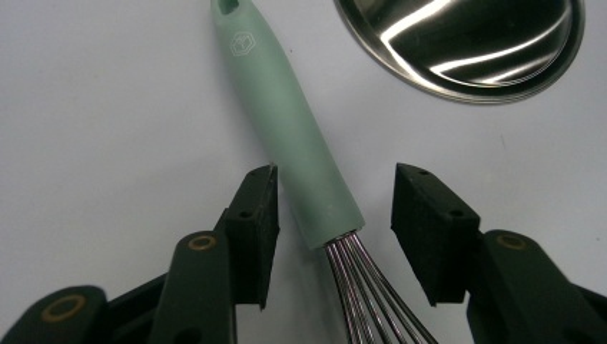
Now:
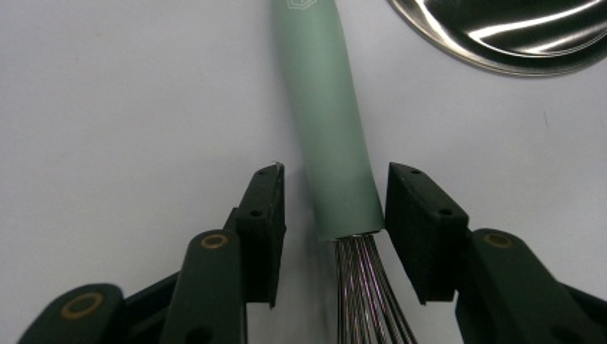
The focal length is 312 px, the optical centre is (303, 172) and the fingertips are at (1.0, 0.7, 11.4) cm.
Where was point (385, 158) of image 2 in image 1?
[355, 176]
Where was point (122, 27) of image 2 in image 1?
[116, 70]
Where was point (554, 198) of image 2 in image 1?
[516, 212]
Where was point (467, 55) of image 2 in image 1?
[429, 86]
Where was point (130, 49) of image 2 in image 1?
[124, 88]
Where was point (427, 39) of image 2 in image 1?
[393, 74]
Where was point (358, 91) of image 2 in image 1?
[319, 116]
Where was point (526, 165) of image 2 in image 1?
[488, 182]
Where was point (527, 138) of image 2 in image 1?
[487, 158]
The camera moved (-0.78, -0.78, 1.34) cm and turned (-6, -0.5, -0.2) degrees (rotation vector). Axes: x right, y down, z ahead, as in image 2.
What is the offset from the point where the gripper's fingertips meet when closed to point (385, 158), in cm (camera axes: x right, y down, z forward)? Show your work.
Match in image 1: (355, 176)
Lens distortion: small
Corrected for the turn = (355, 176) rotated by (6, 0.5, 0.2) degrees = (358, 143)
Parallax in x = 358 - 385 = -27 px
Pixels from centre = 358 - 303 = 55 px
Depth = (focal length * move right - pixels from centre * move ahead) / parallax = (312 * (-0.78) - 55 * 1.34) / (-27) = (-243.36 - 73.7) / (-27) = -317.06 / (-27) = 11.7 cm
Right of the camera = (x - centre x) * depth / focal length = (385 - 303) * 11.7 / 312 = 3.1 cm
Down from the camera = (y - centre y) * depth / focal length = (158 - 172) * 11.7 / 312 = -0.5 cm
Offset = (right, down, depth) - fingertips = (3.1, -0.5, 11.7) - (1.0, 0.7, 11.4) = (2.1, -1.2, 0.3) cm
Would the fingertips close on that exact spot? maybe
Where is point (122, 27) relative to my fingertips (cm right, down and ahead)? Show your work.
Match in image 1: (116, 70)
Lens distortion: small
Corrected for the turn = (116, 70) rotated by (6, 0.5, 0.2) degrees = (113, 32)
Parallax in x = 113 - 122 = -9 px, too small to triangulate
Depth ≈ 12.5 cm
Right of the camera ≈ -7.4 cm
Down from the camera ≈ -5.9 cm
Offset = (right, down, depth) - fingertips = (-7.4, -5.9, 12.5) - (1.0, 0.7, 11.4) = (-8.4, -6.6, 1.1) cm
Would the fingertips close on that exact spot? no
